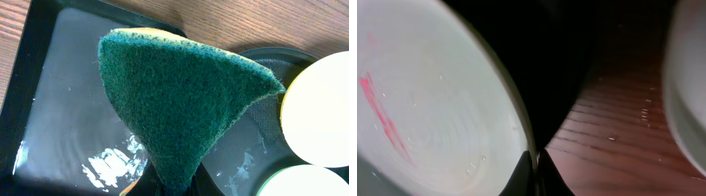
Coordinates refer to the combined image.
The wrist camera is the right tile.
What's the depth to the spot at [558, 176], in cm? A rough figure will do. Estimated at 7 centimeters.
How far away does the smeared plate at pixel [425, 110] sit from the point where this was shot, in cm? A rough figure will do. Roughly 12 centimeters.
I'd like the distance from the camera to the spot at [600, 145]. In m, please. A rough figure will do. Roughly 0.12 meters.
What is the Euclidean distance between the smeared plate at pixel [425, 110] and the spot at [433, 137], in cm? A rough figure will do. roughly 2 centimeters
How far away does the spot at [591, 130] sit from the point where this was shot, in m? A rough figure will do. Somewhere near 0.11 meters.
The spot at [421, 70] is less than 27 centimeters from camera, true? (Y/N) Y
